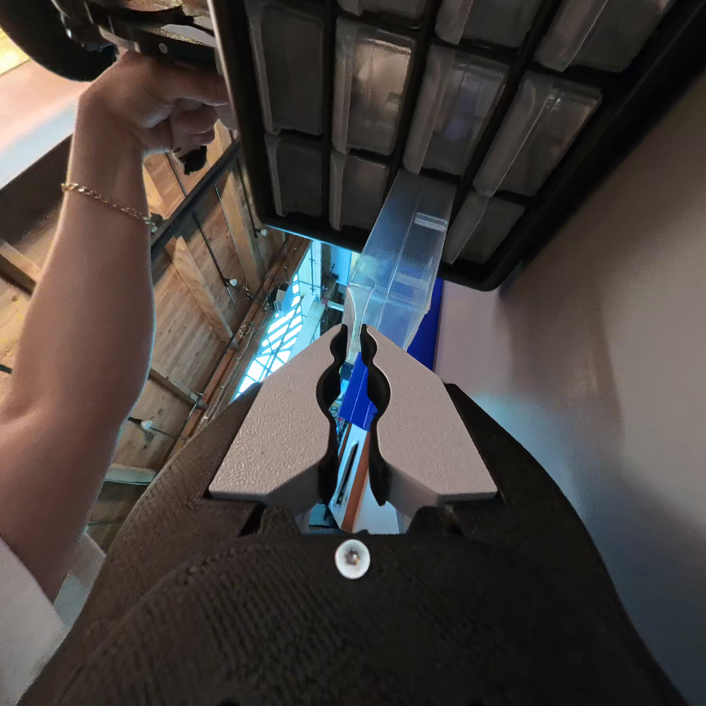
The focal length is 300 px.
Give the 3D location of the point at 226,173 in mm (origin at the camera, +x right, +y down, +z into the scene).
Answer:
(-1673, -2379, 3922)

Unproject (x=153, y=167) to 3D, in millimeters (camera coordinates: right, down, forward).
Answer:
(-2078, -1933, 3080)

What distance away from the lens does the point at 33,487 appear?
8.59 inches

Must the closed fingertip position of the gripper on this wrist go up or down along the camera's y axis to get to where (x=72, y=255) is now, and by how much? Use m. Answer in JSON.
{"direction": "up", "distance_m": 0.067}

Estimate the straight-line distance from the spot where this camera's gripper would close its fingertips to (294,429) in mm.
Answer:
83

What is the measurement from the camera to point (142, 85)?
243 millimetres

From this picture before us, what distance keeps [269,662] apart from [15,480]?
294 millimetres

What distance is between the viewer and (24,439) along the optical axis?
22.3 centimetres

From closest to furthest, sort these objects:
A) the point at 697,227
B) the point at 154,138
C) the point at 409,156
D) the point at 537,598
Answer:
the point at 537,598
the point at 697,227
the point at 409,156
the point at 154,138

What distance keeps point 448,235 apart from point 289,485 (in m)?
0.214

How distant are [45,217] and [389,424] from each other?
3.401 meters

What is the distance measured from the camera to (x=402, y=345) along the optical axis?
150 mm

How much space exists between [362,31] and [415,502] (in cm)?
20.1

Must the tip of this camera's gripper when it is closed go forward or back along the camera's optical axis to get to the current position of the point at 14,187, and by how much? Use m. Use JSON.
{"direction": "forward", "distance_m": 1.873}

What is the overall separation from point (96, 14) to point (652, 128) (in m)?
0.368

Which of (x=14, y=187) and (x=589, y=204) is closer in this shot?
(x=589, y=204)

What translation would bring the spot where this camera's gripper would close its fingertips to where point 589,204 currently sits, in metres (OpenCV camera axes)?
(0.129, -0.066, 0.009)

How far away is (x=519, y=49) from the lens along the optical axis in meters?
0.133

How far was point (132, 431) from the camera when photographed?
3889mm

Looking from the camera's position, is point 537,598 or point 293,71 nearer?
point 537,598

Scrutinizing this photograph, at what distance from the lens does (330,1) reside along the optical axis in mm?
135

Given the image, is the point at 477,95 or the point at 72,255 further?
the point at 72,255

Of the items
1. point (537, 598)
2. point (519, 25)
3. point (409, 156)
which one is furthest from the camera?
point (409, 156)

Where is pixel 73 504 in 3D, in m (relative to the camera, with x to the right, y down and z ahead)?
(-0.225, 0.122, 0.238)

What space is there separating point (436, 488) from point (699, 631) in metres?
0.069

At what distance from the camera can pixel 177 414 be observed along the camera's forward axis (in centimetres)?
480.8

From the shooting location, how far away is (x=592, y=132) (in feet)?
0.475
